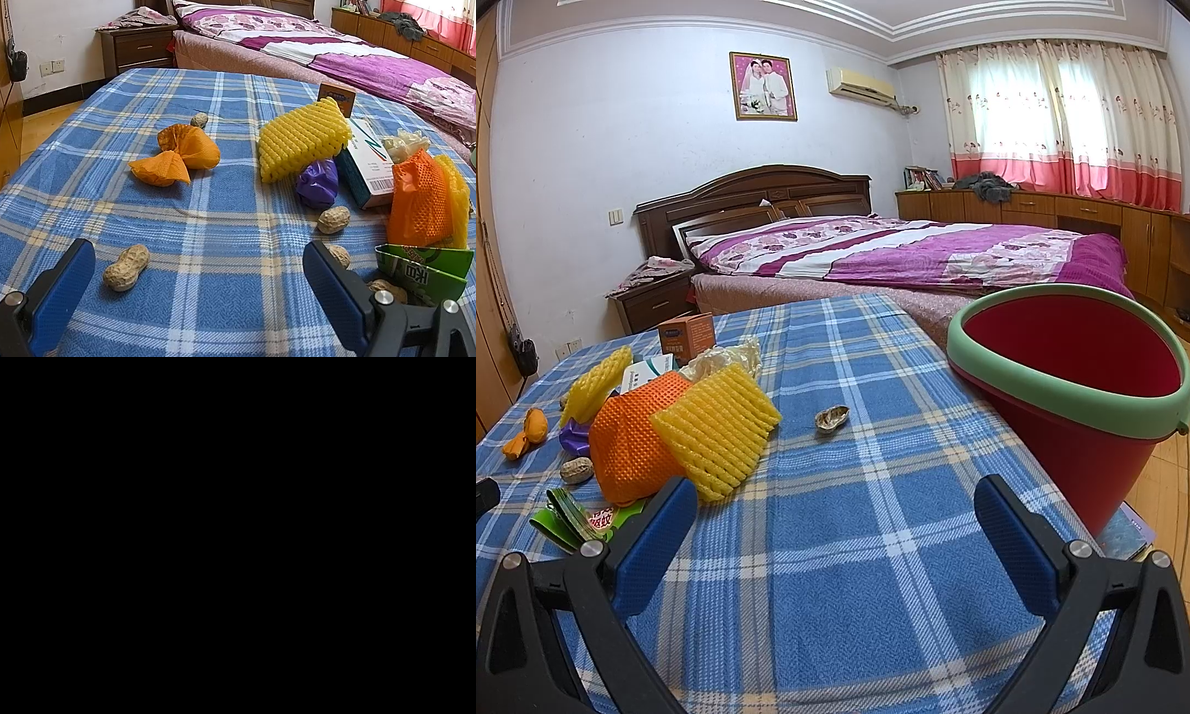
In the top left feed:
Operator: What is the length of the orange wrapper near (177, 158) at its widest or tallest, whichever is longer? No need to be exact.
Robot: I'd say 4 cm.
Operator: Estimate the distance between the camera and the white-green box near (365, 175). No need to be exact.
Robot: About 19 cm.
